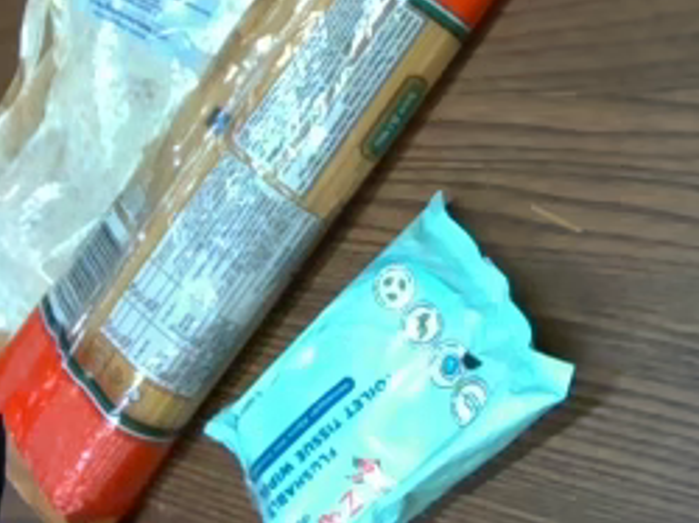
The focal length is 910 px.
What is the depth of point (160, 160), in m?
0.352
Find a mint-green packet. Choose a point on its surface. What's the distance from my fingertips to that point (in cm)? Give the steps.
Where the fingertips would meet: pixel (431, 462), depth: about 9.5 cm
Mint-green packet: pixel (406, 384), depth: about 27.4 cm
Forward = object depth - fingertip depth = 27.4 - 9.5 = 17.9 cm
Right of the fingertips: about -0.8 cm
Down from the fingertips: about 4.2 cm
Distance = sqrt(forward^2 + right^2 + down^2) = sqrt(17.9^2 + (-0.8)^2 + 4.2^2) = 18.4 cm
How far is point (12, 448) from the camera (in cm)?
35.3
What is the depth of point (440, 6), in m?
0.317
